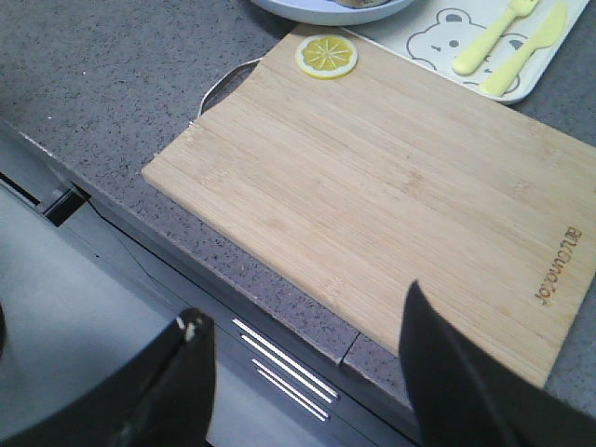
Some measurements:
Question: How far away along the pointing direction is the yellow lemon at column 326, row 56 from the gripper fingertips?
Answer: 360 mm

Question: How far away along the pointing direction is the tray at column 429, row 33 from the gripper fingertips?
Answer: 409 mm

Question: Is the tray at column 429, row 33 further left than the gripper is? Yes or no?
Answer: no

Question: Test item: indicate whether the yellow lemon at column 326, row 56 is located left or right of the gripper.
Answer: right

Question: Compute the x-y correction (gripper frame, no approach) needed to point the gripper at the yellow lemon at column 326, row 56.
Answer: 24 mm right / 57 mm up

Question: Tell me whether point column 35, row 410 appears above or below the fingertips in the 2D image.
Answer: below

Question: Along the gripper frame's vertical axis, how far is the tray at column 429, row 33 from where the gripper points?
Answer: 77 mm up

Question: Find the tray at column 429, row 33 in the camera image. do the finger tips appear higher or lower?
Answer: lower

